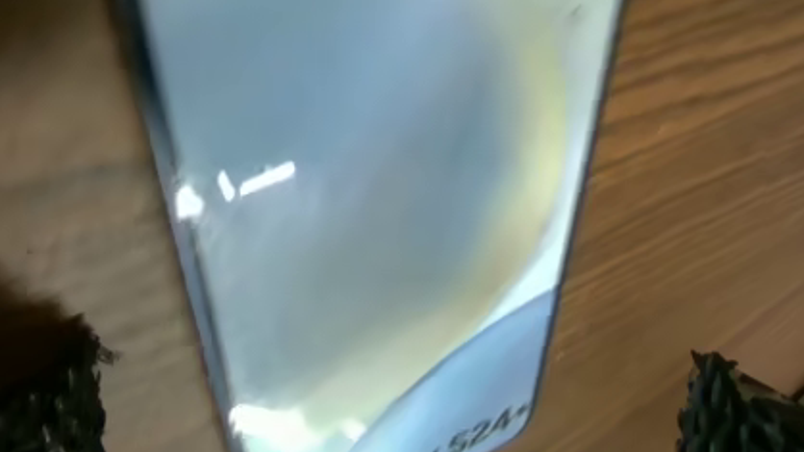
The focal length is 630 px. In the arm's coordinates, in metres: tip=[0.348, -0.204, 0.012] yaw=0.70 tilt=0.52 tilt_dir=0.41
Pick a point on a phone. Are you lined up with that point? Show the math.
Phone: at (379, 152)
Going straight down, the gripper lands at: (336, 305)
Gap right in the picture ≈ 0.009 m
Gap up in the picture ≈ 0.029 m
Picture right, in the arm's axes = (cos(yaw), sin(yaw)) = (cos(0.70), sin(0.70)) = (0.765, 0.644)
Picture up, in the arm's axes = (-sin(yaw), cos(yaw)) = (-0.644, 0.765)
Move = gap right · picture right + gap up · picture up = 0.009 · (0.765, 0.644) + 0.029 · (-0.644, 0.765) = (-0.012, 0.028) m
New position = tip + move = (0.348, -0.204) + (-0.012, 0.028) = (0.336, -0.176) m
Length of the move = √((-0.012)² + 0.028²) = 0.030 m
Lined up (within 0.02 m)? 0.030 ≥ 0.02, so no
